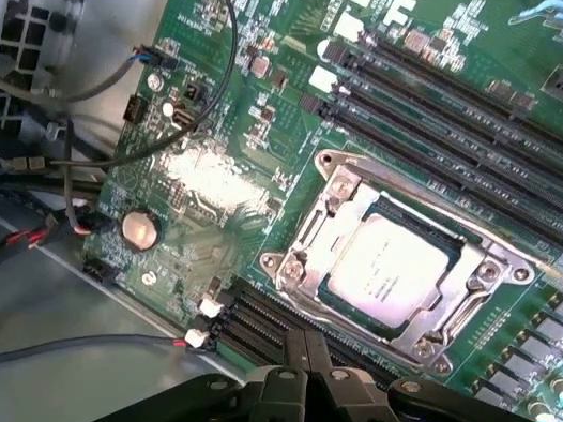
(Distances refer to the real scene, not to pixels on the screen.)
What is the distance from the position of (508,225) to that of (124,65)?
168 millimetres

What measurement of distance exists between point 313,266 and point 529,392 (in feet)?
0.36

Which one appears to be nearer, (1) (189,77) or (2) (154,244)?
(1) (189,77)

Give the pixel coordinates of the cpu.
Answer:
(391, 272)

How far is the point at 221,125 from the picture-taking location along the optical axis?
0.20m

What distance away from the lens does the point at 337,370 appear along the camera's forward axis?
0.12 m

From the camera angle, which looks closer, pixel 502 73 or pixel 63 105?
pixel 502 73

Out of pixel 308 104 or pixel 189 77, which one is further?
pixel 189 77

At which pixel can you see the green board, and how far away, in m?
(241, 120), 0.194 m

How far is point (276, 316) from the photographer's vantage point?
0.682ft

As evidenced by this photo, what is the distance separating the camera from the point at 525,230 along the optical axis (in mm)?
170

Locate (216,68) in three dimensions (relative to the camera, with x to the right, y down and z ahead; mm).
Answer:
(-29, -64, 192)

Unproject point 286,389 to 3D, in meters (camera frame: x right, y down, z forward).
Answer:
(0.001, 0.043, 0.100)

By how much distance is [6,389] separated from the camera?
0.509 feet

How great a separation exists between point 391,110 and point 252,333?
125 millimetres

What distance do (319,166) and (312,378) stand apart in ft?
0.32

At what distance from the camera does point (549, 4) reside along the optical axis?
141mm

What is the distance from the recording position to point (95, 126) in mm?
231

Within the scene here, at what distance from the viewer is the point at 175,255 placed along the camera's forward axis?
22.0 centimetres
